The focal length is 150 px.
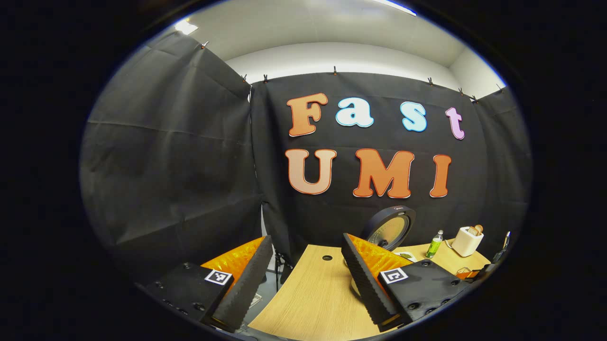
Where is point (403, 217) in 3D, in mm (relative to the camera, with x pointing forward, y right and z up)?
(428, 352, -176)

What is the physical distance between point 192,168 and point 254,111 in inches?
28.50

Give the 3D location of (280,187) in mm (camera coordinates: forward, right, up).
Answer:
(1067, -160, -115)

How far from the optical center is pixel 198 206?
52.5 cm

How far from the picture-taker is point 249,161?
988 millimetres

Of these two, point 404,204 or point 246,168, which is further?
point 246,168

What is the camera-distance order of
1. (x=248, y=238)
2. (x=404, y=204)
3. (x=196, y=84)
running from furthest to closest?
(x=248, y=238)
(x=404, y=204)
(x=196, y=84)

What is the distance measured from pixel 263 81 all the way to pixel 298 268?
1.495 m

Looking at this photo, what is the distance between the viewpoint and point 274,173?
105.1 cm

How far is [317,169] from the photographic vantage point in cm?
93.7

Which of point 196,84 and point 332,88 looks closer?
point 196,84

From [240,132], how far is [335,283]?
1099mm

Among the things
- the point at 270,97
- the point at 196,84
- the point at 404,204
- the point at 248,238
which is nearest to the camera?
the point at 196,84

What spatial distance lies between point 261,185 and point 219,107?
0.657m

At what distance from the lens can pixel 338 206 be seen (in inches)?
35.67

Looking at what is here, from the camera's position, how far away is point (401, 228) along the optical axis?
0.463 m

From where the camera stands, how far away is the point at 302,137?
3.130 feet

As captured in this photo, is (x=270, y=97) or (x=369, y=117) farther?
(x=270, y=97)

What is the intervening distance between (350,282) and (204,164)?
0.904 metres

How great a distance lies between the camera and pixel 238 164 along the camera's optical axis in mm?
861

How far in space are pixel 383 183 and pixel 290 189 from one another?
2.001 feet

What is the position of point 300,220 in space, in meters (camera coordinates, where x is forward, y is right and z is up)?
(1.035, -0.022, -0.384)

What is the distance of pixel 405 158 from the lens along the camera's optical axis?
29.91 inches
